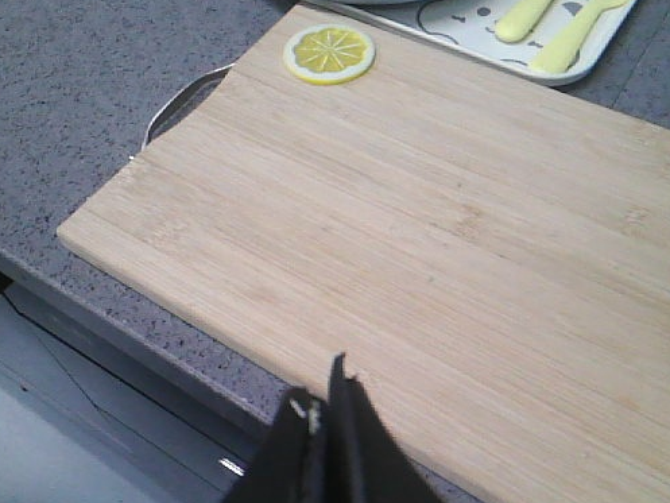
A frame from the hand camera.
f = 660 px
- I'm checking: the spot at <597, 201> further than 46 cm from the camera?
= no
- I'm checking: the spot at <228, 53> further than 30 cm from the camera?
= yes
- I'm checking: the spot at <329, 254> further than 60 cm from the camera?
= no
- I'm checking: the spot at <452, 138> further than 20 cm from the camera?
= yes
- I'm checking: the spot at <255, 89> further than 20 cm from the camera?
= yes
